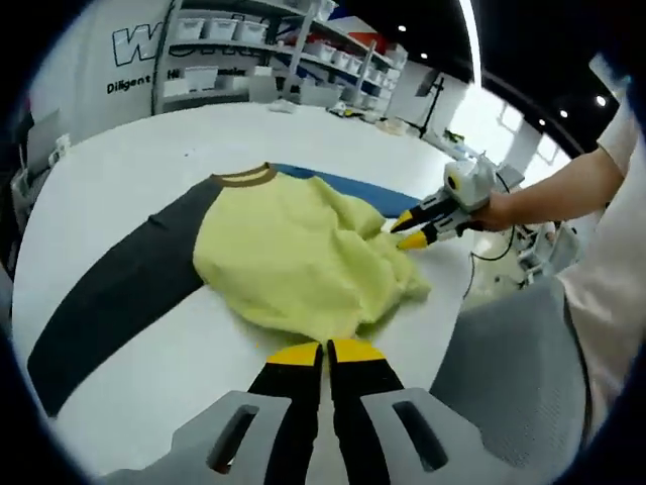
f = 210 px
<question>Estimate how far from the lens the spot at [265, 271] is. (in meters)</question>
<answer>~0.209 m</answer>
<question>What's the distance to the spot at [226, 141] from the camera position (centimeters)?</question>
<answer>~47.1 cm</answer>
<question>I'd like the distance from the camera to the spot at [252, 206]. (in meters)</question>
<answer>~0.305 m</answer>
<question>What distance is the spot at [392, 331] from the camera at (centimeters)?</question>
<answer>~22.4 cm</answer>
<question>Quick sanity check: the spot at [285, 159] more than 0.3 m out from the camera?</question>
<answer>yes</answer>
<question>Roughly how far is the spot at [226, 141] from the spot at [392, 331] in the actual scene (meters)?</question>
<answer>~0.554 m</answer>
